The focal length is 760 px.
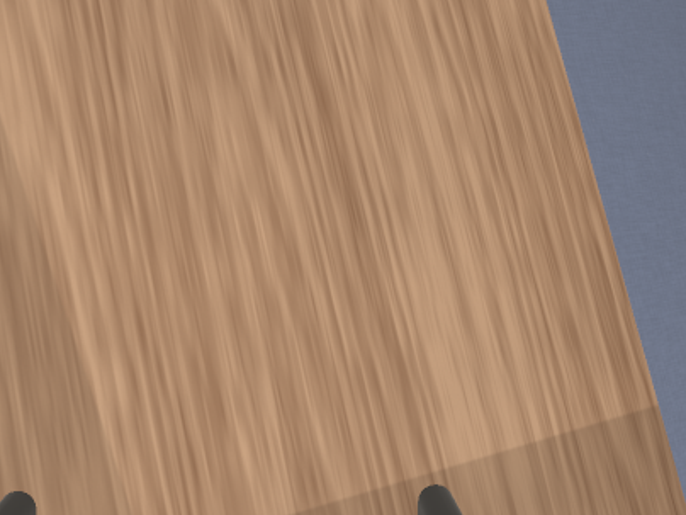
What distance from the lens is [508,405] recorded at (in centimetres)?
30.3

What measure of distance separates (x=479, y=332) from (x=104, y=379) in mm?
148

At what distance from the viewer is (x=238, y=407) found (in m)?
0.250

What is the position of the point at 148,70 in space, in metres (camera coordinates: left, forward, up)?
(0.068, 0.264, 0.065)

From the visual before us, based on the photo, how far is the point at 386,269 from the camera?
0.291 m

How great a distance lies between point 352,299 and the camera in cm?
28.1

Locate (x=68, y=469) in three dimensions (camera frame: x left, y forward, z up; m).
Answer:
(0.082, 0.220, -0.063)

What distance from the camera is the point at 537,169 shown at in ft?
1.120

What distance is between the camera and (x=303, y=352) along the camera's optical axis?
0.872ft

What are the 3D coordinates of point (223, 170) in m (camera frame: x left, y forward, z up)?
(0.043, 0.268, 0.031)

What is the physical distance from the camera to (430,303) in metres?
0.297

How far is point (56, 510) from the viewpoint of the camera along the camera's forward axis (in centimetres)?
21.5

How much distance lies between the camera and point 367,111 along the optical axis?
30.5cm
